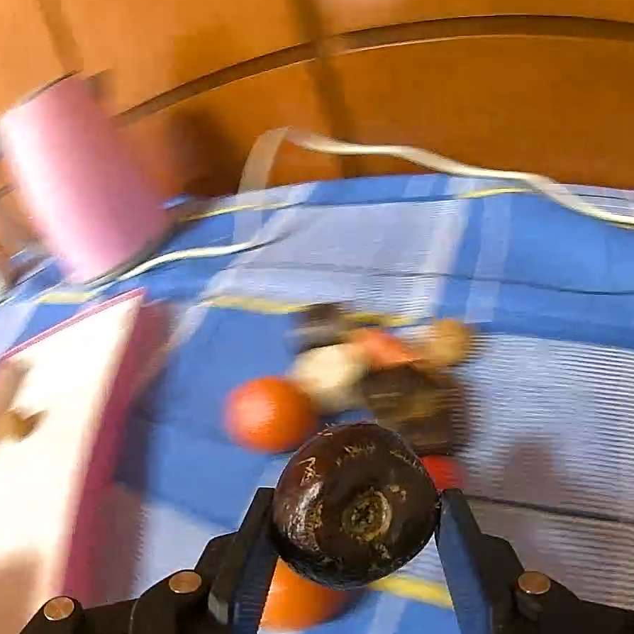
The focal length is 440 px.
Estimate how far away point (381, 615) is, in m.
0.158
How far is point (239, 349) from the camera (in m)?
0.288
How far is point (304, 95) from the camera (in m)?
0.395
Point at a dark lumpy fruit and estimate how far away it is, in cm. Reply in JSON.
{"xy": [353, 500], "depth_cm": 10.1}
